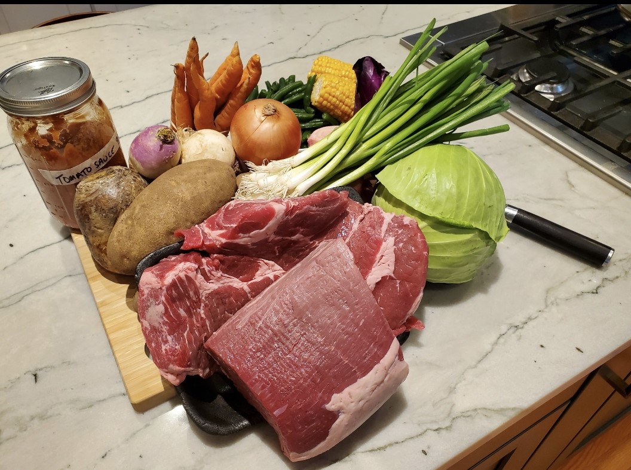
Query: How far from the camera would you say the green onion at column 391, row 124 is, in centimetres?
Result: 57.4
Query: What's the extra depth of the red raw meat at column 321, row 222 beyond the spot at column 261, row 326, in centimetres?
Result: 7.0
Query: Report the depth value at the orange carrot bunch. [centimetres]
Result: 62.8
